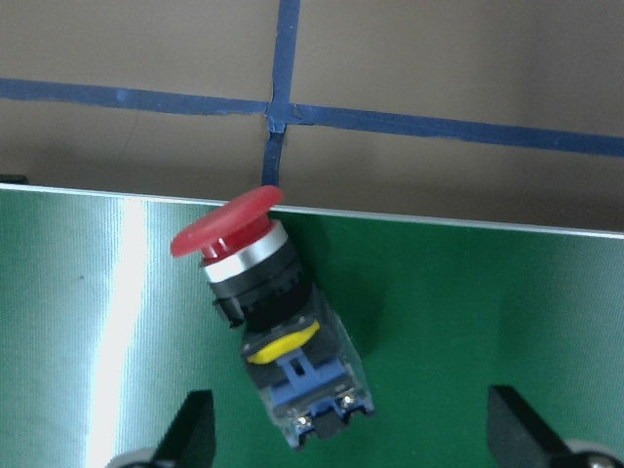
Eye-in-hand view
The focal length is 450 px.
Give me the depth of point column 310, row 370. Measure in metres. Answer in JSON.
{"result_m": 0.152}
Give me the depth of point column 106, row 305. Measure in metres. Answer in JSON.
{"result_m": 0.170}
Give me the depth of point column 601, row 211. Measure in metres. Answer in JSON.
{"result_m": 0.239}
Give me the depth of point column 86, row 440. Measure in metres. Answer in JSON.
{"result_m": 0.176}
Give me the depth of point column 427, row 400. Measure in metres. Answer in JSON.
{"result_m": 0.179}
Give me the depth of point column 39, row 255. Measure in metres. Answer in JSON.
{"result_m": 0.167}
